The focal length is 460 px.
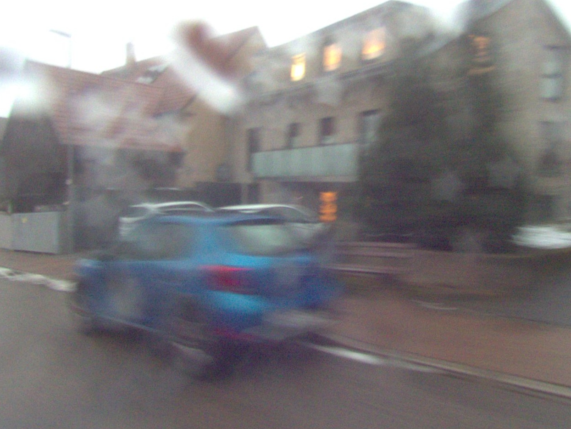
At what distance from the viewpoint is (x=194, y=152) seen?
72.7 ft

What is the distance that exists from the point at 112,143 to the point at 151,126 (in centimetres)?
278

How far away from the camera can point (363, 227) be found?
30.8 ft

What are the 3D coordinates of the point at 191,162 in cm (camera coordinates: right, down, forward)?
(-440, -239, 2205)

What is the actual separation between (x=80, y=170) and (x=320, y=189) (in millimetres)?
9691

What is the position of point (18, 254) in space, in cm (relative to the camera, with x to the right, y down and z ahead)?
(-1244, 183, 2227)

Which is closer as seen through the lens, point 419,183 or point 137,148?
point 419,183

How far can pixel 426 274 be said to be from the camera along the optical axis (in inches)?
317

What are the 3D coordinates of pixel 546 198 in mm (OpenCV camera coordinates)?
(4176, -255, 7061)

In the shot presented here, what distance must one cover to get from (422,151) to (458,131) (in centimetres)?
69

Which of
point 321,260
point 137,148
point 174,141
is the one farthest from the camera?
point 174,141

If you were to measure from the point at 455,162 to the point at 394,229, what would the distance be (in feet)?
5.78

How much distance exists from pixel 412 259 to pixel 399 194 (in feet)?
4.28

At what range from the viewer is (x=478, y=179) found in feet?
23.3

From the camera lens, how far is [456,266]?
300 inches

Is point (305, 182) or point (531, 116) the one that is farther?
point (305, 182)

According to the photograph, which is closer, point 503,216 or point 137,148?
point 503,216

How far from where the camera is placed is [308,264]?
4.74 meters

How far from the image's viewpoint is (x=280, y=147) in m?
21.0

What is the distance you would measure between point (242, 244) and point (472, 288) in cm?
466

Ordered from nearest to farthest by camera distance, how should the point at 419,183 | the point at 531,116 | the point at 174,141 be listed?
the point at 531,116 < the point at 419,183 < the point at 174,141

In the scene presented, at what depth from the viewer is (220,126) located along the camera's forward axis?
23.2 meters

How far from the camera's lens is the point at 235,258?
4.25 metres
